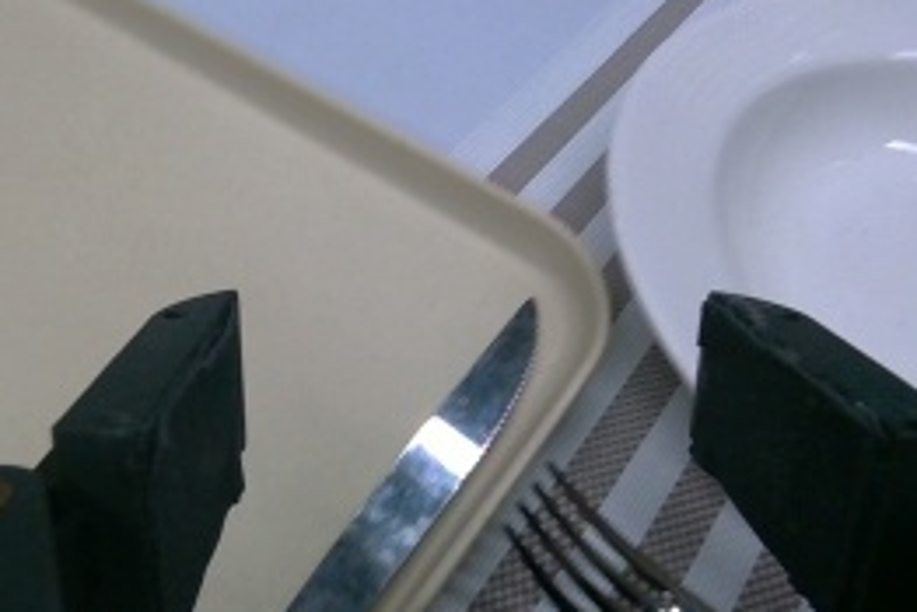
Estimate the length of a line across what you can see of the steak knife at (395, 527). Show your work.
Actual size ≈ 1.3 cm
Endpoints: (366, 505), (413, 541)
Size in pixels = √((413 - 366)² + (541 - 505)²) = 59 px
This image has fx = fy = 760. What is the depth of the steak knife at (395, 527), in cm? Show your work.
Distance = focal length · actual size / size in pixels = 760 · 1.3 / 59 = 16.7 cm
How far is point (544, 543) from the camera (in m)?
0.159
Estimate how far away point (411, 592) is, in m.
0.153
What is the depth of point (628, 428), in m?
0.184
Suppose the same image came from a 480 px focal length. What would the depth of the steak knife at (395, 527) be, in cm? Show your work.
Distance = focal length · actual size / size in pixels = 480 · 1.3 / 59 = 10.6 cm
